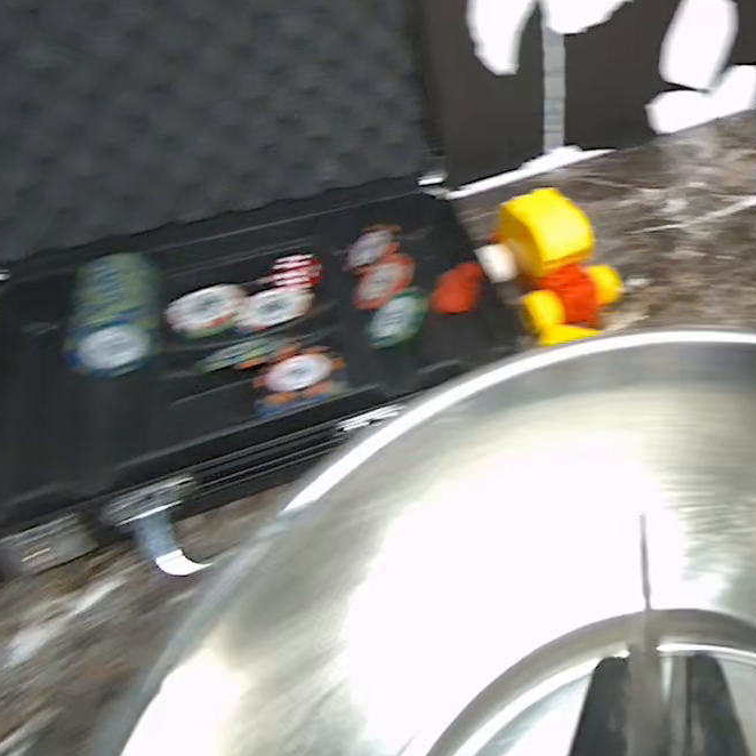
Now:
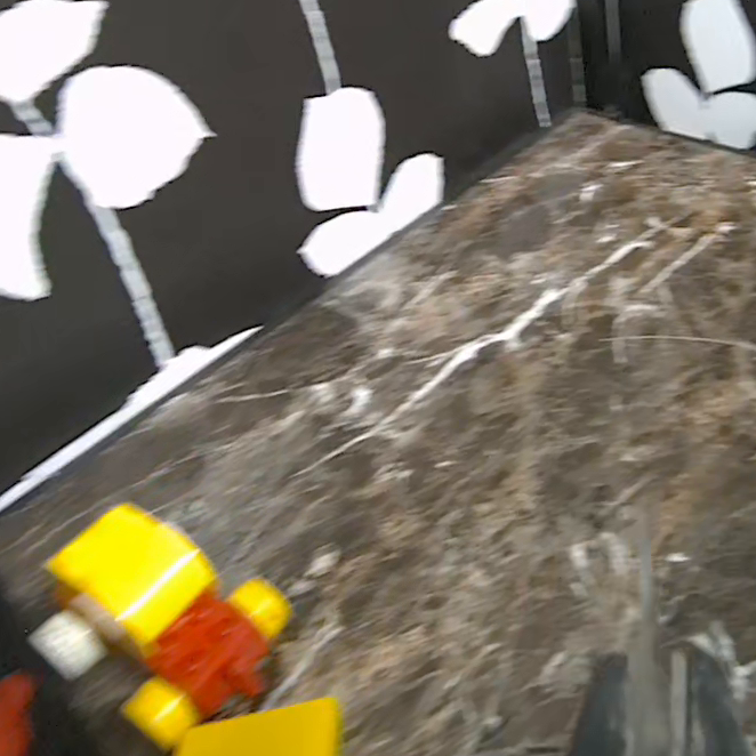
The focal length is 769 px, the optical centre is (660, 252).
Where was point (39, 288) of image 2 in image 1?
[507, 67]
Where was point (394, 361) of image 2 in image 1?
[702, 191]
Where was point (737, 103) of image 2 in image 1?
out of view
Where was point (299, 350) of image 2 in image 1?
[639, 165]
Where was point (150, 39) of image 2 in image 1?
out of view
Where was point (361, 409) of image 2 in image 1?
[674, 211]
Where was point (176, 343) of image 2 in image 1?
[565, 138]
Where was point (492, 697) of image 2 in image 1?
hidden
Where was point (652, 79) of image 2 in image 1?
out of view
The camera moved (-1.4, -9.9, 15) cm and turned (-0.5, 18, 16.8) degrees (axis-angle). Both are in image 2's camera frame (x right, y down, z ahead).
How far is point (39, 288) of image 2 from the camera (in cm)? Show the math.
In image 1: (507, 67)
Lens distortion: small, but non-square pixels can throw off triangulation
Depth by eye ≈ 43.3 cm
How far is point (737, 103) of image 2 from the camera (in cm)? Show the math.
In image 1: out of view, so can't triangulate
Depth by eye ≈ 76.6 cm
